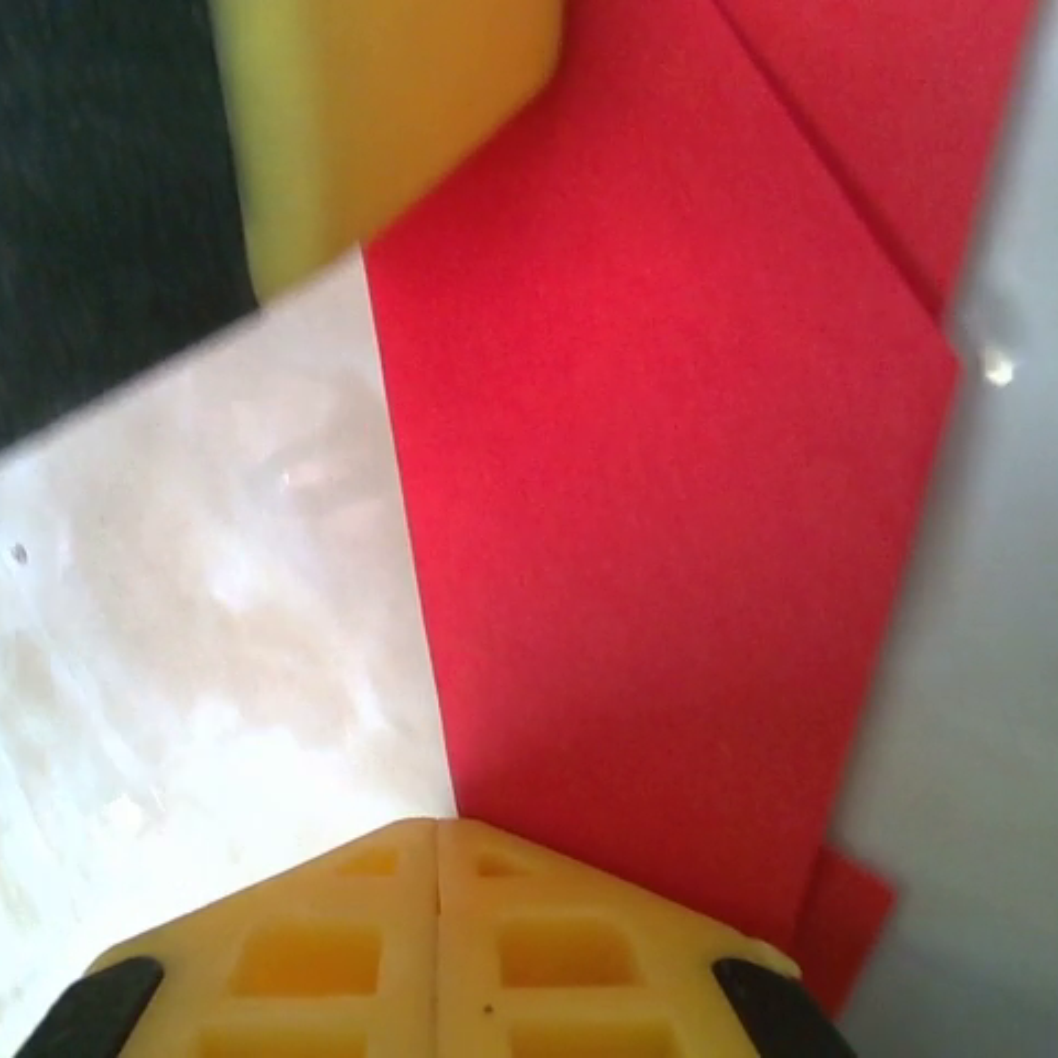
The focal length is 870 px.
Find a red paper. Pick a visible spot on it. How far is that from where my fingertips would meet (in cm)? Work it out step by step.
Where the fingertips would meet: at (445, 865), depth ~ 9.3 cm
Red paper: at (671, 380), depth ~ 6.9 cm
Ahead = object depth - fingertip depth = 6.9 - 9.3 = -2.4 cm
Right of the fingertips ~ 1.8 cm
Down from the fingertips ~ -4.8 cm
Distance = sqrt(ahead**2 + right**2 + down**2) = sqrt((-2.4)**2 + 1.8**2 + (-4.8)**2) = 5.7 cm
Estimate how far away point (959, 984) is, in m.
0.064
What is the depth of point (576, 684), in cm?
7.9
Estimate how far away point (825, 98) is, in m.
0.060
